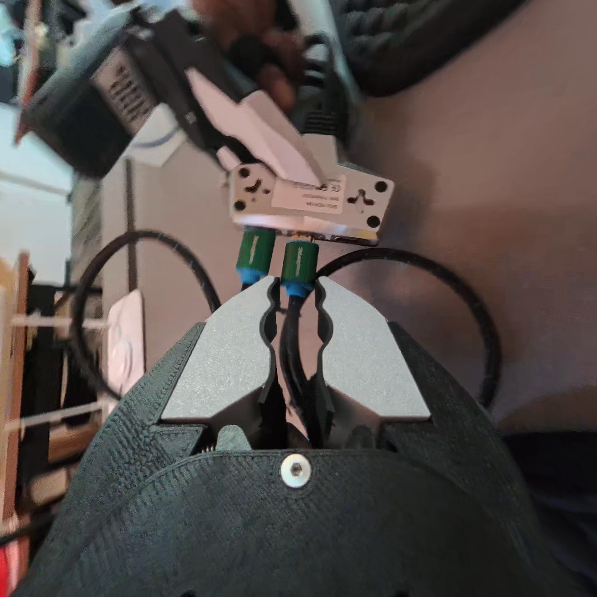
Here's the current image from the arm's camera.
1. Need depth of the switch located at (310,201) from the camera. Roughly is fine. Reply in plain English.
I'd estimate 145 millimeters.
2. Okay, point (164,255) versus point (498,90): which one's closer to the camera? Reply in plain English.
I'd say point (498,90).
3. Tell me by how much point (0,16) is farther from the camera than point (405,509). Roughly is fine. Reply in plain English.
Point (0,16) is 2783 millimeters farther back.
4. Based on this photo, what's the distance between point (0,16) and the switch located at (310,201)? Roughly is fine. Reply in plain English.
Roughly 5319 millimeters.
5. Depth to point (348,225), please. Roughly is fine. Reply in plain English.
Maybe 143 millimeters.
6. Please compute the straight-line distance between point (59,100) and point (164,255). Roughly is fine. Reply in plain English.
Around 259 millimeters.
7. How far off is point (59,100) from whoever took this picture? Roughly is fine. Reply in plain English.
Estimated at 141 millimeters.
8. What's the depth of point (541,315) in this frame? Roughly is fine. Reply in plain English.
Roughly 125 millimeters.
